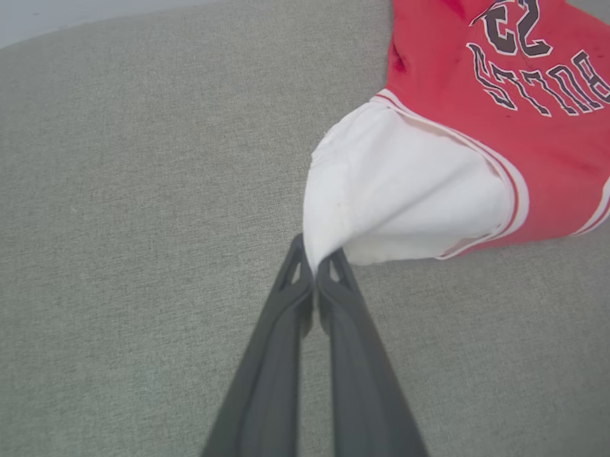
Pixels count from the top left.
What's the range from the camera to the surface at (504, 329)? 0.193 m
The surface at (94, 289) — depth? 0.217 m
The surface at (576, 251) is how far from the surface at (75, 140)? 0.404 m
Is the surface at (466, 302) set back farther from the camera than the surface at (75, 140)? Reply YES or NO. NO
How much distance lies between the surface at (294, 223) and the surface at (466, 302), point to point? 0.128 m
